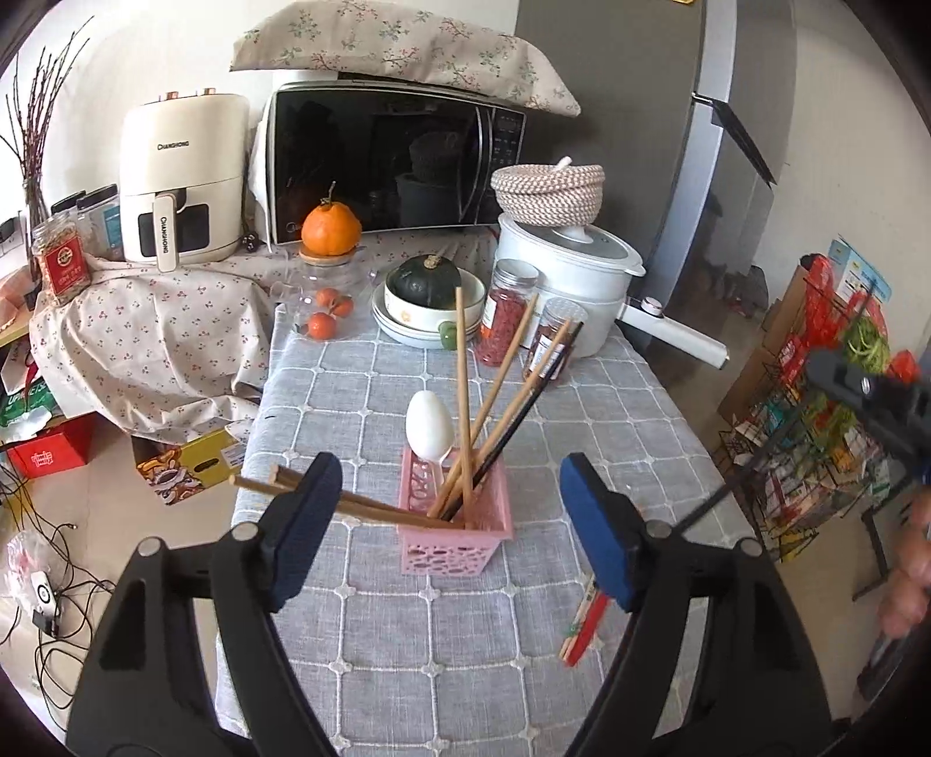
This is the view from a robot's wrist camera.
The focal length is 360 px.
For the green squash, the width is 4 inches.
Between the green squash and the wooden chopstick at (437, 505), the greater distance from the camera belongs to the green squash.
